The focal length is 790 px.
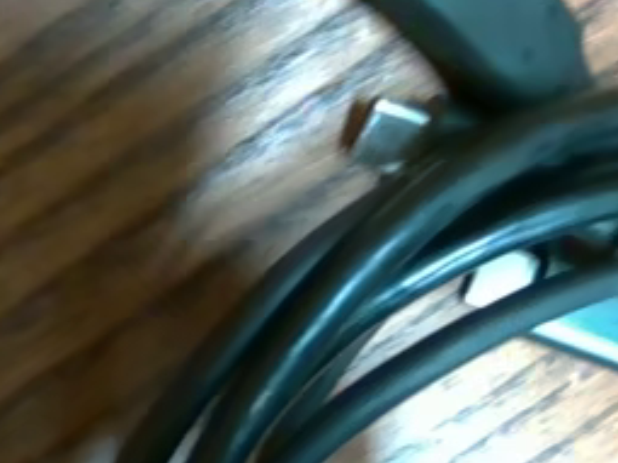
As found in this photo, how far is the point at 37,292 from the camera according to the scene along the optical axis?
3.30 inches

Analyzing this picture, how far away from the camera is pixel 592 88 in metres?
0.098

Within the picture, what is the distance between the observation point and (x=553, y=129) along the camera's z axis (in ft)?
0.274

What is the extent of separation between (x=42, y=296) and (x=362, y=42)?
0.045 metres

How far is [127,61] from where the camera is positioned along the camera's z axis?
8.2cm

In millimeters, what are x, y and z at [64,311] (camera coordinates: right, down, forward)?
(-27, 9, 85)

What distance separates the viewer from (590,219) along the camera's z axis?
0.276ft

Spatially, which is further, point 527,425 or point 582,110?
point 527,425

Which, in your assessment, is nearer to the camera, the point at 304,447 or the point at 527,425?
the point at 304,447

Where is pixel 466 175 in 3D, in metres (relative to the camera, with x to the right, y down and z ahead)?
(0.015, -0.005, 0.079)

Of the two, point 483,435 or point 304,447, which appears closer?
point 304,447

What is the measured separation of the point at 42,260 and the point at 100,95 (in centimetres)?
1.9

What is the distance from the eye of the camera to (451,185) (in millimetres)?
79

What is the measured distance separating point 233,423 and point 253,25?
0.042 meters

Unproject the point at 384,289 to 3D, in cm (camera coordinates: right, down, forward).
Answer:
(0.7, 0.6, 7.8)

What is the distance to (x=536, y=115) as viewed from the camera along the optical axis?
8.5 centimetres

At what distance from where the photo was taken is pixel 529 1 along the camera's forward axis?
0.087m

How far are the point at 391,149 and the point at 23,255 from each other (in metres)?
0.043

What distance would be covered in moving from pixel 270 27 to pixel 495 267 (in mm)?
37

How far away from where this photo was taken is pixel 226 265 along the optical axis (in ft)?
0.295
